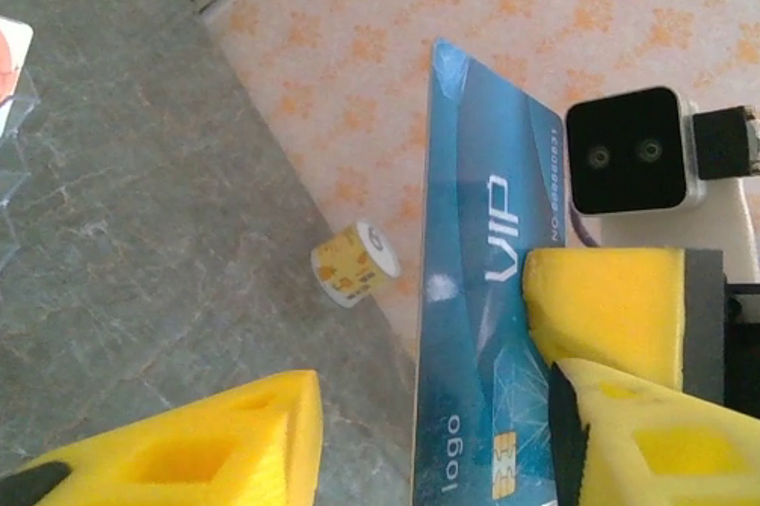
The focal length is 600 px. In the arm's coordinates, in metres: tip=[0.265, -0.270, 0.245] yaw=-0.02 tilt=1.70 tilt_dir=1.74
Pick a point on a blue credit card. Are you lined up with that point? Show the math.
Blue credit card: pixel (496, 186)
Spot straight below the gripper: (415, 410)
Gap right in the image: about -0.016 m, ignoring height (the point only appears right of the landing spot because of the viewpoint)
Gap up in the image: about 0.028 m
Image right, in the arm's axes = (cos(yaw), sin(yaw)) = (cos(-0.02), sin(-0.02)) = (1.000, -0.020)
Image up, in the arm's axes = (-sin(yaw), cos(yaw)) = (0.020, 1.000)
Move = gap right * image right + gap up * image up = -0.016 * (1.000, -0.020) + 0.028 * (0.020, 1.000) = (-0.015, 0.028) m
Target = tip + move = (0.265, -0.270) + (-0.015, 0.028) = (0.250, -0.242) m
Length of the move = sqrt((-0.015)^2 + 0.028^2) = 0.032 m
Lined up (within 0.02 m)? 0.032 >= 0.02, so no
